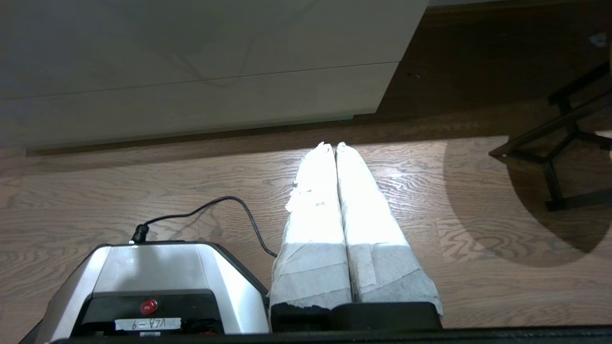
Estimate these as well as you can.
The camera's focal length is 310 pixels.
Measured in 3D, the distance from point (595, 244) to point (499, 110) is 0.47 meters.
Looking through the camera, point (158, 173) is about 0.89 meters away.
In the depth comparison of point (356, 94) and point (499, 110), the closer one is point (356, 94).
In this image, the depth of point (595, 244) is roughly 0.88 meters.
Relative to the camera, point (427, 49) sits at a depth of 0.93 meters.
